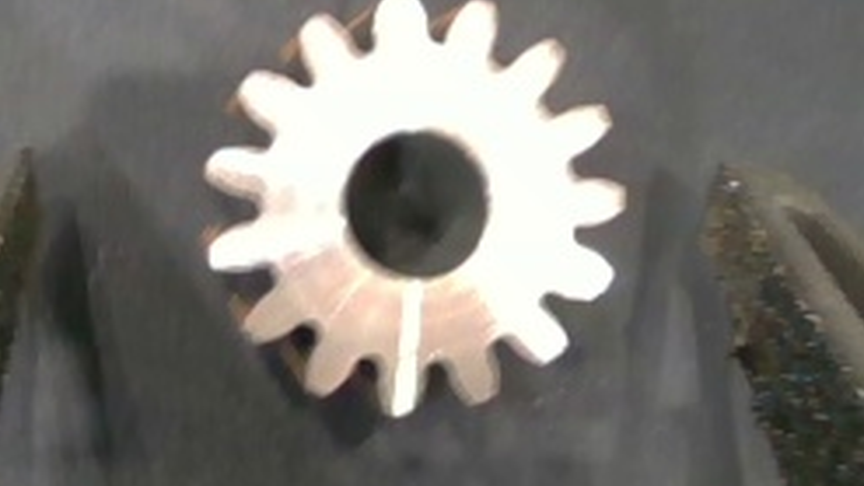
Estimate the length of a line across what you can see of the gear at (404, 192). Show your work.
True size ≈ 4.1 cm
Edges: (298, 46), (522, 355)
Size in pixels = √((522 − 298)² + (355 − 46)²) = 382 px
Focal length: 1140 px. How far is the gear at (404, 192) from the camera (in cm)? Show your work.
Distance from the camera = focal length × true size ÷ size in pixels = 1140 × 4.1 ÷ 382 = 12.2 cm
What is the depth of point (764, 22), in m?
0.144
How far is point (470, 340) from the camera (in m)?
0.120
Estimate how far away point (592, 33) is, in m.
0.142
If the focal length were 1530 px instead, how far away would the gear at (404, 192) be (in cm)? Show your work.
Distance from the camera = focal length × true size ÷ size in pixels = 1530 × 4.1 ÷ 382 = 16.4 cm
